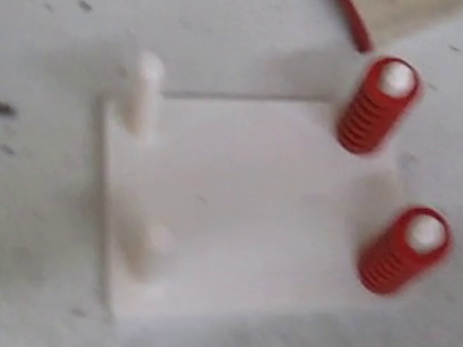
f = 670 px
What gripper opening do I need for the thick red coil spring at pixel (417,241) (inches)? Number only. 1.0
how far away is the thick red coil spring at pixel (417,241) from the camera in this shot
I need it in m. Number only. 0.299
